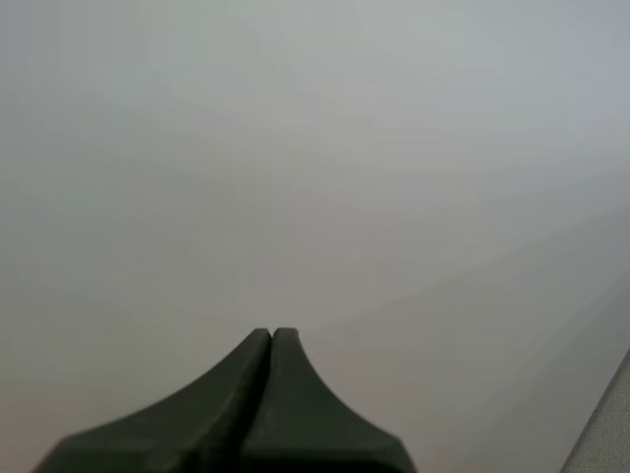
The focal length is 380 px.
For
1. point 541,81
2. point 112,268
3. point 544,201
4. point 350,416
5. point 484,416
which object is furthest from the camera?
point 484,416

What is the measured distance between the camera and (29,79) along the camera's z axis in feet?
1.204

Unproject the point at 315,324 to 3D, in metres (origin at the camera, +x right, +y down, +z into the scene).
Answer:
(-0.002, 0.101, 0.459)

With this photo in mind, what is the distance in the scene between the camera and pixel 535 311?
449 millimetres

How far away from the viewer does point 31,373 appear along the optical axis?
1.632ft

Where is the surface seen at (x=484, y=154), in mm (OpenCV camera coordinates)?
(171, -88, 388)

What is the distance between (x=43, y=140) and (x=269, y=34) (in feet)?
0.835

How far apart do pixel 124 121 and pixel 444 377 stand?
47.3 centimetres

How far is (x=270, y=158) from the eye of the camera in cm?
39.1

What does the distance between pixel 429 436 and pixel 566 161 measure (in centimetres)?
38.7

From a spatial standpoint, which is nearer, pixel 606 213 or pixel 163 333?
pixel 606 213

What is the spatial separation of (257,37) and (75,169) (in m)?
0.234

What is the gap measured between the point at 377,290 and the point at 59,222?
0.365m

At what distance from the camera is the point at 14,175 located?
0.401 m

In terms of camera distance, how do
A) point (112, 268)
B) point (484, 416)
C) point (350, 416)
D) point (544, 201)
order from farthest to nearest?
point (484, 416)
point (112, 268)
point (544, 201)
point (350, 416)

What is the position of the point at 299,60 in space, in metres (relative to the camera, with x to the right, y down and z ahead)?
(-0.017, -0.170, 0.360)

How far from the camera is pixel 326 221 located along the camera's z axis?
1.358ft

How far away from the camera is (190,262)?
434 millimetres

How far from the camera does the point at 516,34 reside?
13.86 inches

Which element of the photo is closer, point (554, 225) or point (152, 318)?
point (554, 225)

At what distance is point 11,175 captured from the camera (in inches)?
15.79

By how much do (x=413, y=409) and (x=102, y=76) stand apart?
52.7 cm

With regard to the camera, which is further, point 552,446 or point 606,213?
point 552,446
